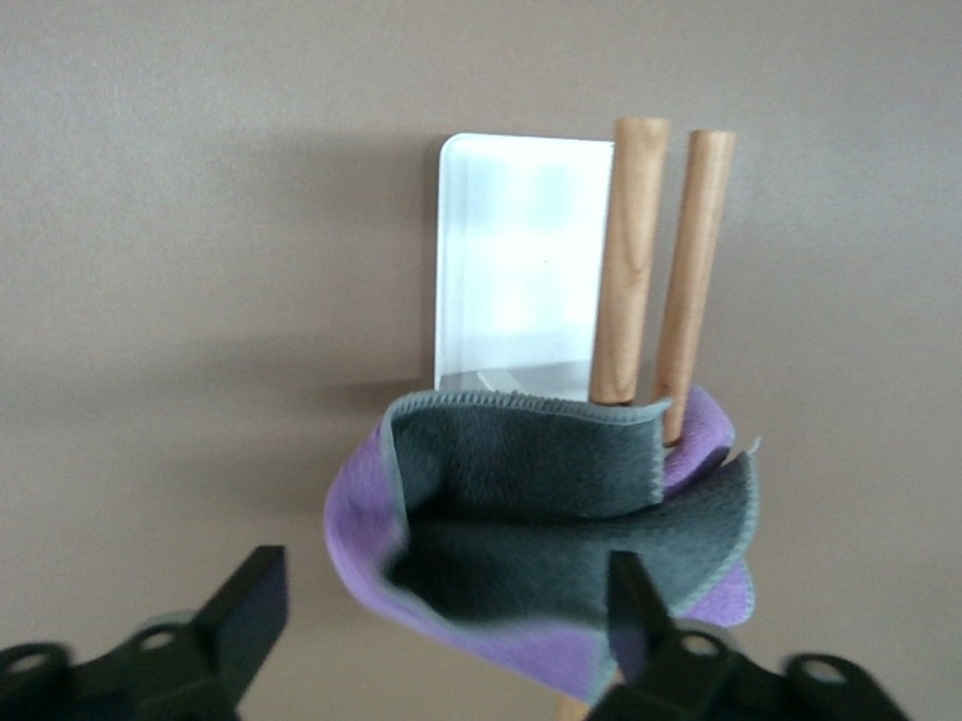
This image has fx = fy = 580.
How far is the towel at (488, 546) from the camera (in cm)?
19.3
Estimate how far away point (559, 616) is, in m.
0.175
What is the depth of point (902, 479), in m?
0.414
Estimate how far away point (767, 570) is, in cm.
40.8
